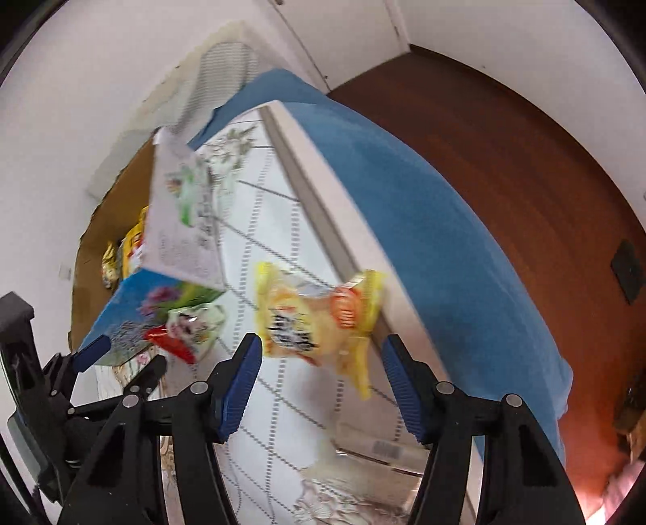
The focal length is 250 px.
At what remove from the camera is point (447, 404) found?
63 millimetres

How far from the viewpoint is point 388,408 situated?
16.5 centimetres

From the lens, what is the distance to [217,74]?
99.4cm

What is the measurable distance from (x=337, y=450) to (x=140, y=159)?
1.450 feet

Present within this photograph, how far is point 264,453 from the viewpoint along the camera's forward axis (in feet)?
0.639

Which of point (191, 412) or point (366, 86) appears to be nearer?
point (191, 412)

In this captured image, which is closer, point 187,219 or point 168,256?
point 168,256

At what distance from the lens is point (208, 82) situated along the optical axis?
40.02 inches

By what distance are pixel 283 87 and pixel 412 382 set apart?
4.252 ft

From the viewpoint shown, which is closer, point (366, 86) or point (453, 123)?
point (453, 123)

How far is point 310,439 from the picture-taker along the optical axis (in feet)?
0.597

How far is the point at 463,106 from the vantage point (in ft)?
3.376

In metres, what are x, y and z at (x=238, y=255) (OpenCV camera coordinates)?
(-0.090, -0.019, 0.259)

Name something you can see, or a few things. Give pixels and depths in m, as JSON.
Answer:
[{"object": "red-and-white packet", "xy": [184, 329], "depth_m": 0.237}, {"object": "yellow packet", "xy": [318, 318], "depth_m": 0.160}]

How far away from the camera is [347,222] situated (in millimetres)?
200

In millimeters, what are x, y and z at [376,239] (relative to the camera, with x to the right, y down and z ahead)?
(43, -27, 189)

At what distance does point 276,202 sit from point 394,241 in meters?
0.129

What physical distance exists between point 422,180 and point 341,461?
25.6cm
